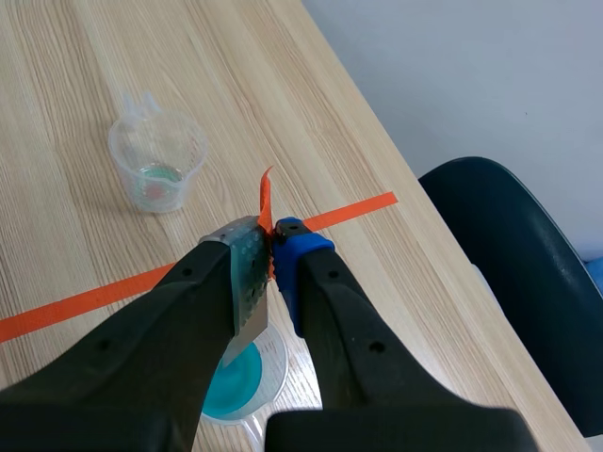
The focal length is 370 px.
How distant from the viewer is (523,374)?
503 millimetres

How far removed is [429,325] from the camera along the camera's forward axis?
484 millimetres

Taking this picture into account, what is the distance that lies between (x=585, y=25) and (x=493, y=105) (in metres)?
0.269

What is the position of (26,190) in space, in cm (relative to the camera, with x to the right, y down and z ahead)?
(-29.9, -3.6, 38.7)

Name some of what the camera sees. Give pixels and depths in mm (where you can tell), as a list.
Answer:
- blue cup [236,386]: 359 mm
- ribbon [266,201]

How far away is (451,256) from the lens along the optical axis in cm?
55.3

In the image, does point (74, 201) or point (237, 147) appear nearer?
point (74, 201)

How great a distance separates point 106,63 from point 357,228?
410 millimetres

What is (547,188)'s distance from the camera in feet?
4.461

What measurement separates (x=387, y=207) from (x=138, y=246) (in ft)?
1.125

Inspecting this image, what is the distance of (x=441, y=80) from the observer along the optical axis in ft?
3.334

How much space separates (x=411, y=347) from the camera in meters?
0.461

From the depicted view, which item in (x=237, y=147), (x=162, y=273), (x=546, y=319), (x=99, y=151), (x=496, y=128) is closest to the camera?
(x=162, y=273)

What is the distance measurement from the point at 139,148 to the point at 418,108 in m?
0.887

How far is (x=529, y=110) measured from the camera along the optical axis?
1.067 m

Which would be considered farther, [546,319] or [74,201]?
[546,319]

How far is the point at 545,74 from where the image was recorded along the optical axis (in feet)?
3.169

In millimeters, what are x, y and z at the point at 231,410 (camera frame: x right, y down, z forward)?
(-71, 174, 342)
